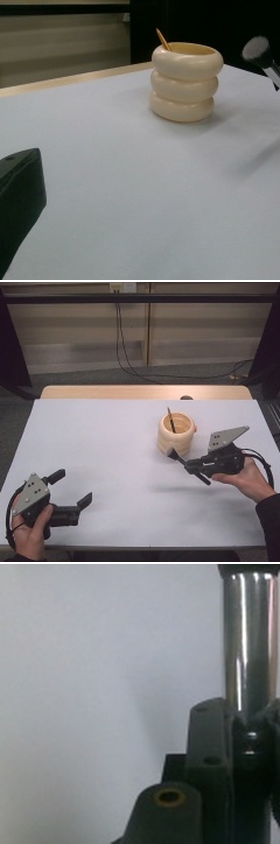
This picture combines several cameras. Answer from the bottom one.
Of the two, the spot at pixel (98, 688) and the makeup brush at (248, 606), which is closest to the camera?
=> It looks like the makeup brush at (248, 606) is nearer.
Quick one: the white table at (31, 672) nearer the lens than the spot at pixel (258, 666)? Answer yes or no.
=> No.
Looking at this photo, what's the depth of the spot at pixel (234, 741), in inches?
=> Roughly 3.5 in.
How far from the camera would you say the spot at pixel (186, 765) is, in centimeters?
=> It's about 7.6 cm away.
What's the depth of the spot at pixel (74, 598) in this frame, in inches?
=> Estimated at 10.7 in.
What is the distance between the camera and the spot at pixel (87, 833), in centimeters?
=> The depth is 18.6 cm.
